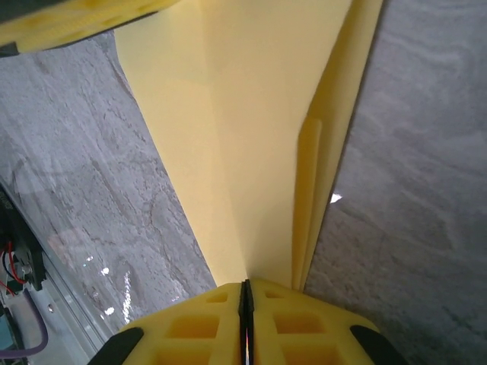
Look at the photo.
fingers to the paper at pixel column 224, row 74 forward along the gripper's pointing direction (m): 0.013
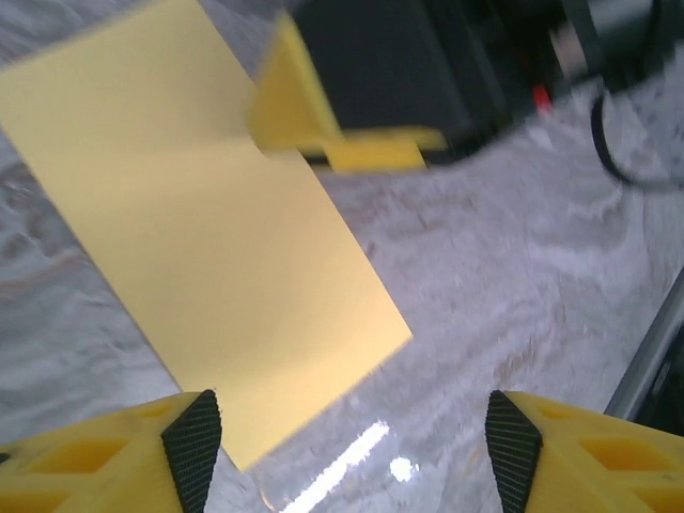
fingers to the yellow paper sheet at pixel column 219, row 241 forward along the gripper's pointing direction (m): 0.114
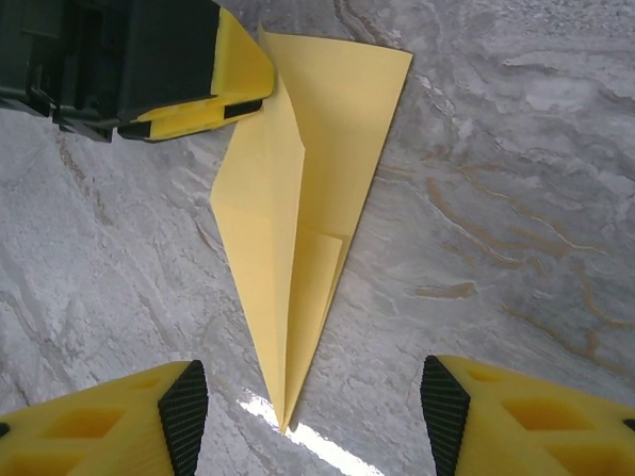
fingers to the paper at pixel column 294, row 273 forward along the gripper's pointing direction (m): 0.104
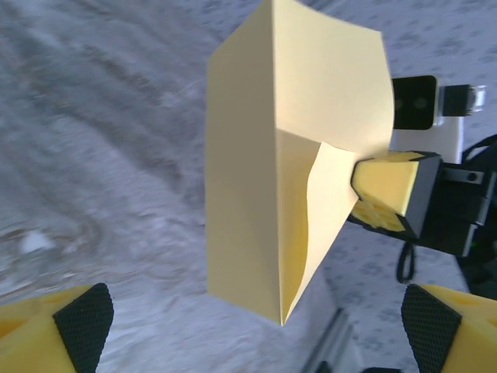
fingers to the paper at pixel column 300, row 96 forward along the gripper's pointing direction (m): 0.111
